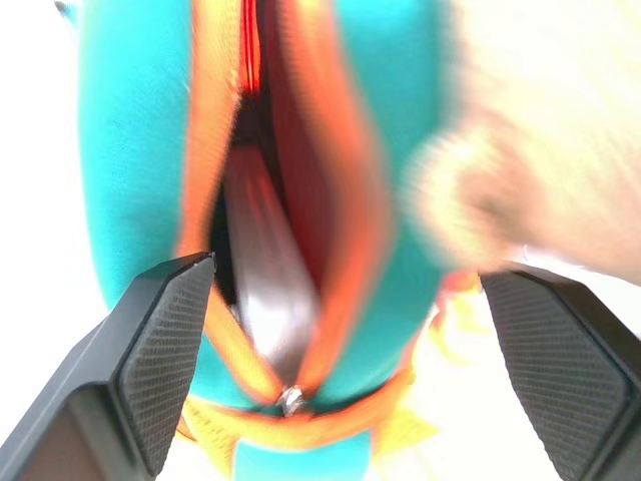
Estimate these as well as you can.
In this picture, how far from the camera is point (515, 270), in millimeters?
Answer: Roughly 85 mm.
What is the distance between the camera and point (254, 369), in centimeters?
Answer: 11.6 cm, roughly.
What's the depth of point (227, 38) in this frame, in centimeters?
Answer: About 8.2 cm.
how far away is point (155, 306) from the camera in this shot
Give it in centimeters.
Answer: It's roughly 6.9 cm from the lens.
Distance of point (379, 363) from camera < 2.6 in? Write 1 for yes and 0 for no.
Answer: 0
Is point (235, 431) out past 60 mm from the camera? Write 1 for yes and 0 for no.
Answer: 1
